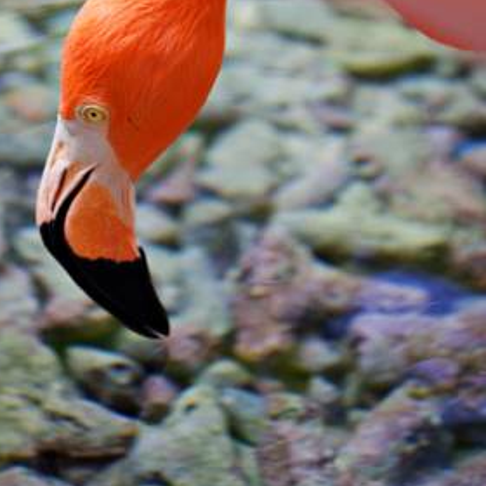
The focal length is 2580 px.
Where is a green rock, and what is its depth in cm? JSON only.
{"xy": [367, 229], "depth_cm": 137.9}
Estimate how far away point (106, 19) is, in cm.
120.8
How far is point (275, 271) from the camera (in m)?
1.361
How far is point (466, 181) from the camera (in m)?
1.407
